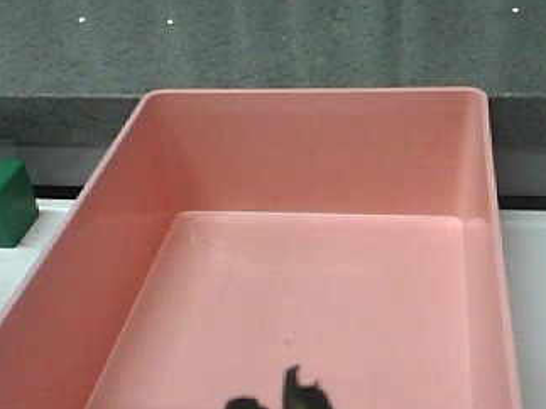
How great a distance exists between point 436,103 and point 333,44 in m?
0.141

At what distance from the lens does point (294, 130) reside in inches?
23.35

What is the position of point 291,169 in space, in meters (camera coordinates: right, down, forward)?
(0.014, -0.025, 0.611)

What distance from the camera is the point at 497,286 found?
0.391 meters

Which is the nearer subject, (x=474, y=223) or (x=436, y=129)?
(x=474, y=223)

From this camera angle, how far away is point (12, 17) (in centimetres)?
78.4

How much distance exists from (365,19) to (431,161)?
0.608 ft

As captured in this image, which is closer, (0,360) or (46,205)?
(0,360)

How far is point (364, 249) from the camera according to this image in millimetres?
589

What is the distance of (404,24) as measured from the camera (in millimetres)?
702

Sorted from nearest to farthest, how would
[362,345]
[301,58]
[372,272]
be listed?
1. [362,345]
2. [372,272]
3. [301,58]

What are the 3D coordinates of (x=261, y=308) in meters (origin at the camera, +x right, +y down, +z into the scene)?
(-0.008, 0.068, 0.540)

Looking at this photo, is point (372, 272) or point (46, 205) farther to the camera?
point (46, 205)

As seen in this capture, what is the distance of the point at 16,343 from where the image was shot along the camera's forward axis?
0.403m

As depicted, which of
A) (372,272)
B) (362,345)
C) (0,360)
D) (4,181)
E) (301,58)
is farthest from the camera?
(301,58)

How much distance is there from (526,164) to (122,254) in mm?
299

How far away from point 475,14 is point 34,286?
45.5 centimetres

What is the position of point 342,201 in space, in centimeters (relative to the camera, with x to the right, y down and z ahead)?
(5.2, -0.2, 62.0)

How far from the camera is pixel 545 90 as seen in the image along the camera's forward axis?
577 millimetres

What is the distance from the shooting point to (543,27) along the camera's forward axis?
67.1 cm

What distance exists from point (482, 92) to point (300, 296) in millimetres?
182

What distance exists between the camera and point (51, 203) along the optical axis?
675 mm

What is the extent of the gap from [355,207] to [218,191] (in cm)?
10.4
